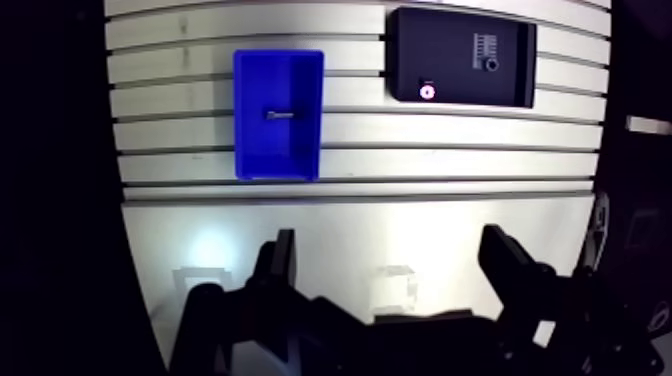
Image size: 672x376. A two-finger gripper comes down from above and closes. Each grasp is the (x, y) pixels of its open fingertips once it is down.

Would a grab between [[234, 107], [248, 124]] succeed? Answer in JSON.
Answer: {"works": false, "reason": "finger_hits_object"}

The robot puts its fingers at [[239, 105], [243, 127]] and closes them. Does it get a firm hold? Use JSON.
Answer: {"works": false, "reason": "too_narrow"}

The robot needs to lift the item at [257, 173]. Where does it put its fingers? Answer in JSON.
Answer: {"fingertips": [[230, 116], [252, 116]]}

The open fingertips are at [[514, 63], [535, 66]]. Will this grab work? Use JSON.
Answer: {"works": true}

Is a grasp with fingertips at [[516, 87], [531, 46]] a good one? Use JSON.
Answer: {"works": false, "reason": "too_narrow"}

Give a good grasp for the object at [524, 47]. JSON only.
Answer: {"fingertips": [[505, 59], [542, 73]]}

